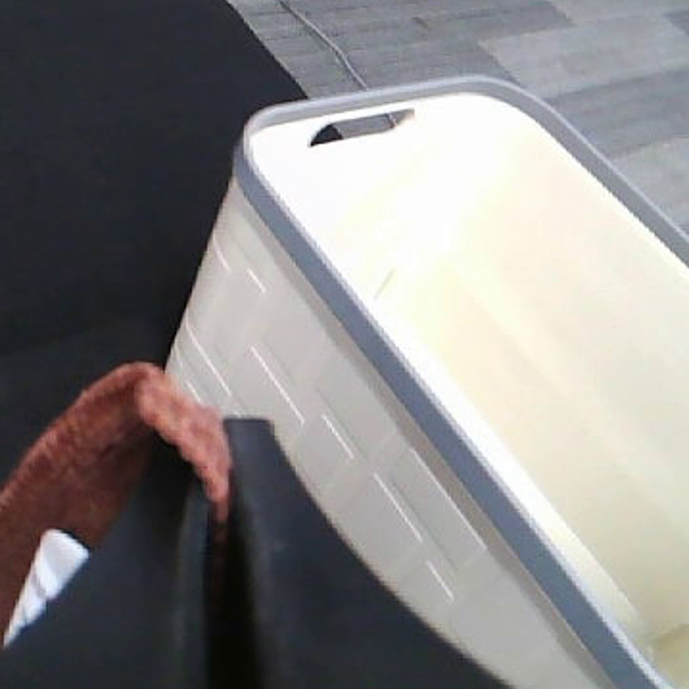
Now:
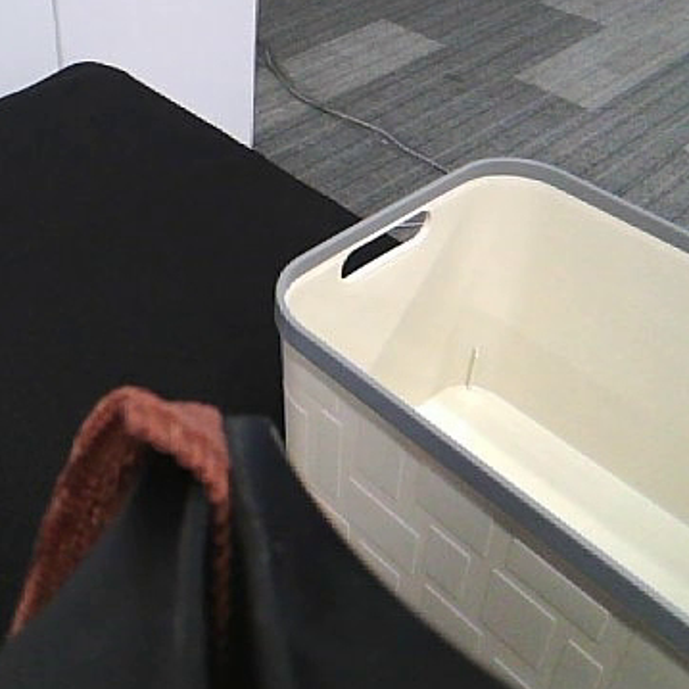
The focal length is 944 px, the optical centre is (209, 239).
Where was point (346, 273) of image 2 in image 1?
[315, 142]
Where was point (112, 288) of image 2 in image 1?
[46, 91]
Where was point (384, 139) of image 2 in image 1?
[338, 58]
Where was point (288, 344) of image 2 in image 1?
[240, 194]
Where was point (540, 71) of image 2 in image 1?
[502, 45]
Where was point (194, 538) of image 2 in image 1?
on the gripper
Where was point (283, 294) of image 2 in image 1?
[250, 137]
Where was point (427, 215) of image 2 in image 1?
[410, 113]
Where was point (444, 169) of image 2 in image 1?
hidden
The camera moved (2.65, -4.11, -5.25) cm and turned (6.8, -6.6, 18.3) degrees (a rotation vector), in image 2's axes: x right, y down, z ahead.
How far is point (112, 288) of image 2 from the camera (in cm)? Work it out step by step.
Same point in image 1: (46, 91)
Lens distortion: small
With the camera's turn undone = (46, 91) rotated by (-6.8, 6.6, -18.3) degrees = (136, 244)
Shift in y = 244 − 288 = -44 px
Pixels from centre = 244 − 239 = 5 px
Depth = (focal length × move down − pixels from centre × move ahead) / shift = (944 × (-4.11) − 5 × (-5.25)) / (-44) = (-3879.84 − (-26.25)) / (-44) = -3853.59 / (-44) = 87.6 cm
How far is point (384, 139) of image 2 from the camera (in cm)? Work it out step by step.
Same point in image 1: (338, 58)
Lens distortion: small
With the camera's turn undone = (338, 58) rotated by (-6.8, 6.6, -18.3) degrees = (400, 120)
Shift in y = 120 − 139 = -19 px
Pixels from centre = 120 − 239 = -119 px
Depth = (focal length × move down − pixels from centre × move ahead) / shift = (944 × (-4.11) − (-119) × (-5.25)) / (-19) = (-3879.84 − 624.75) / (-19) = -4504.59 / (-19) = 237.1 cm
